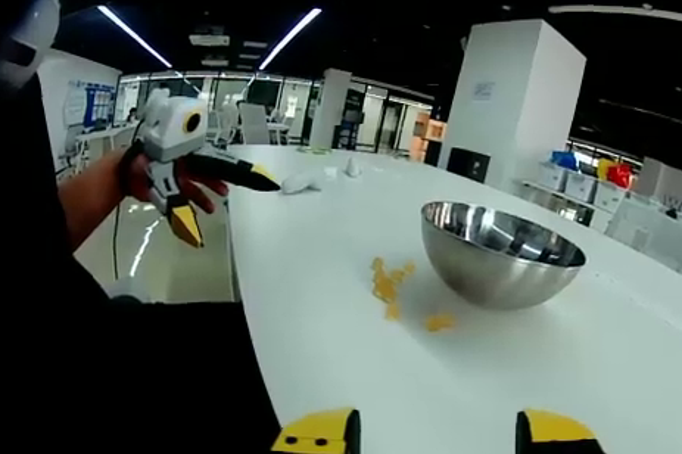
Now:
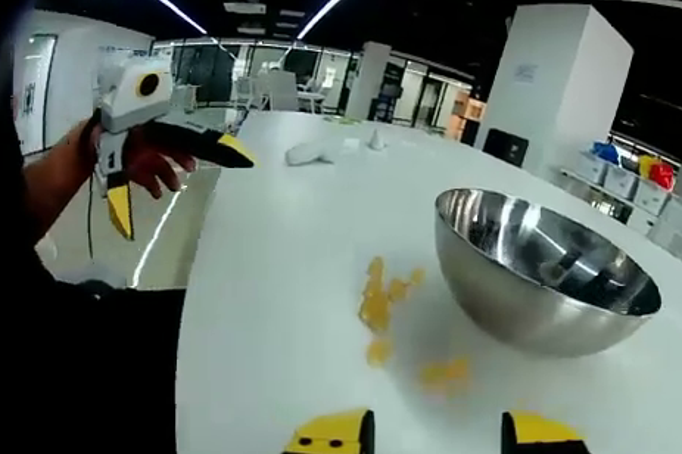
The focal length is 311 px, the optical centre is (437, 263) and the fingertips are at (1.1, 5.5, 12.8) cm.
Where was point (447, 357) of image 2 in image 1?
[440, 314]
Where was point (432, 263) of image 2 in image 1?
[421, 258]
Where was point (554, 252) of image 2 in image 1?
[506, 240]
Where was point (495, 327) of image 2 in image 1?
[473, 295]
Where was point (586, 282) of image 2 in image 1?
[534, 257]
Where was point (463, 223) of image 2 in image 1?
[439, 223]
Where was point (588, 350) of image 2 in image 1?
[534, 300]
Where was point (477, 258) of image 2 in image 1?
[456, 243]
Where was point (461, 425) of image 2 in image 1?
[460, 359]
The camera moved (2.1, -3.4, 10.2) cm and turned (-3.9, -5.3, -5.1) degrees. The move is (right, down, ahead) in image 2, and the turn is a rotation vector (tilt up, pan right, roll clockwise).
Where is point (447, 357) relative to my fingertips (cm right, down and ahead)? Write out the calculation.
Same point in image 1: (440, 314)
Lens distortion: small
With the camera's turn undone = (440, 314) rotated by (3.9, 5.3, 5.1) degrees = (465, 294)
Disparity in y = 294 - 357 = -63 px
Pixels from centre = 294 - 263 = 31 px
Depth = (focal length · move down - pixels from centre · move ahead) / disparity = (311 · (-3.4) - 31 · 10.2) / (-63) = (-1057.4 - 316.2) / (-63) = -1373.6 / (-63) = 21.8 cm
Right of the camera ≈ 0.8 cm
Down from the camera ≈ 6.8 cm
From the fingertips = (right, down, depth) - fingertips = (0.8, 6.8, 21.8) - (1.1, 5.5, 12.8) = (-0.3, 1.3, 9.0) cm
Between the fingers? no
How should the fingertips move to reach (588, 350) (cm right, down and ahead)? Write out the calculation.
Same point in image 1: (534, 300)
Lens distortion: too large to triangulate
Depth by eye ≈ 18.4 cm
Right of the camera ≈ 10.1 cm
Down from the camera ≈ 5.7 cm
From the fingertips = (right, down, depth) - fingertips = (10.1, 5.7, 18.4) - (1.1, 5.5, 12.8) = (9.0, 0.2, 5.6) cm
Between the fingers? no
